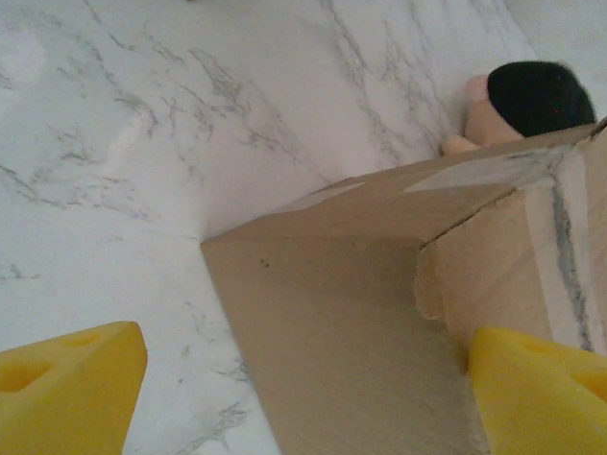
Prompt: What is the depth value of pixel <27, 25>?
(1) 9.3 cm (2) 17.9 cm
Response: (2) 17.9 cm

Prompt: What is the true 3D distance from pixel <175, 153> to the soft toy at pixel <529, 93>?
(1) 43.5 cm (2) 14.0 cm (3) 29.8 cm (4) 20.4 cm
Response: (3) 29.8 cm

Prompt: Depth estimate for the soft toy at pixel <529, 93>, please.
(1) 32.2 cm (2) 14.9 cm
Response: (1) 32.2 cm

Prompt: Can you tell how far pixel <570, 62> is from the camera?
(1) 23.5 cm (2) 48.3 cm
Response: (2) 48.3 cm

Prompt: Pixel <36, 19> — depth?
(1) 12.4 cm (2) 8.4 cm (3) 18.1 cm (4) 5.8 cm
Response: (3) 18.1 cm

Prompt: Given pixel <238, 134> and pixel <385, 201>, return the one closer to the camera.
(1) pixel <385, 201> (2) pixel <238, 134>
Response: (1) pixel <385, 201>

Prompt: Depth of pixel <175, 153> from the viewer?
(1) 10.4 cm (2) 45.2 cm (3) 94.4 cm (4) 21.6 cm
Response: (4) 21.6 cm

